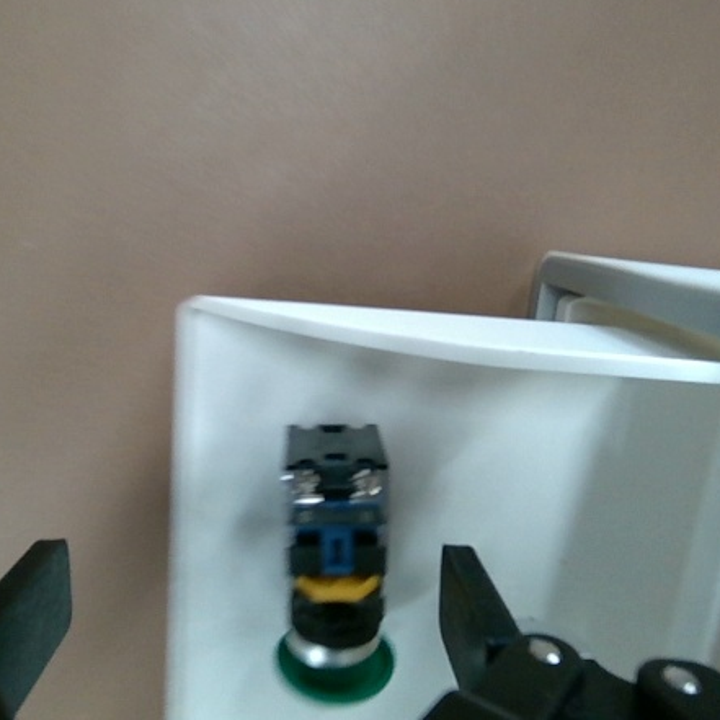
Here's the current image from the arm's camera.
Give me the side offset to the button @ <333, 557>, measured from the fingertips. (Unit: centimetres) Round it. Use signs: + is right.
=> 2
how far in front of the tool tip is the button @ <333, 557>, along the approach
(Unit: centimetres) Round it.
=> 2
